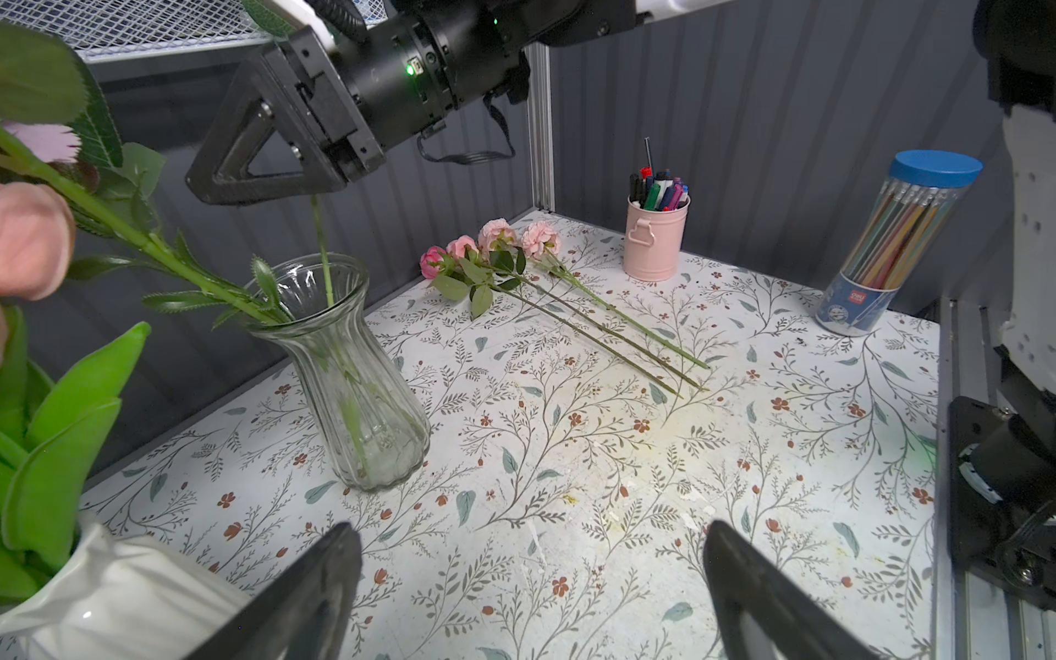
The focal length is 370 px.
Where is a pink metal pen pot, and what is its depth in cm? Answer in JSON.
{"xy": [650, 241], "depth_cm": 57.6}
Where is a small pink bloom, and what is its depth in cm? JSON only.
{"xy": [430, 262], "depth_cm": 63.8}
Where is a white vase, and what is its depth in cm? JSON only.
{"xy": [130, 603], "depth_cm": 19.6}
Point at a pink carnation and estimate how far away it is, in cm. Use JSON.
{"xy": [496, 230], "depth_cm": 66.4}
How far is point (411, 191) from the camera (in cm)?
63.8
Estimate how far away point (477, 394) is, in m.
0.471
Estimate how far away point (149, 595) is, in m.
0.203
